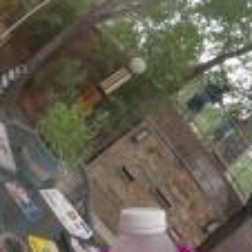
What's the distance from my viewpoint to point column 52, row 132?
The depth is 54.3 centimetres.
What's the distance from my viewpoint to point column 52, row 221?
The depth is 43.8 centimetres.
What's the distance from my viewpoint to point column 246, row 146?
The depth is 346.6 centimetres.
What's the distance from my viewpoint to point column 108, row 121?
The depth is 268.0 centimetres.
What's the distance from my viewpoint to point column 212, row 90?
The depth is 347.7 centimetres.
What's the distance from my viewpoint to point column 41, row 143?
The depth is 53.1 centimetres.
